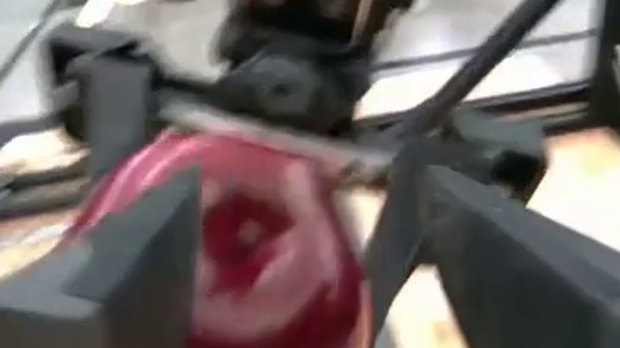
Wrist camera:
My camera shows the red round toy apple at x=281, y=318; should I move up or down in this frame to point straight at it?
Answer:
down
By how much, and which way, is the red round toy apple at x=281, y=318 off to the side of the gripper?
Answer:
left: 6 millimetres
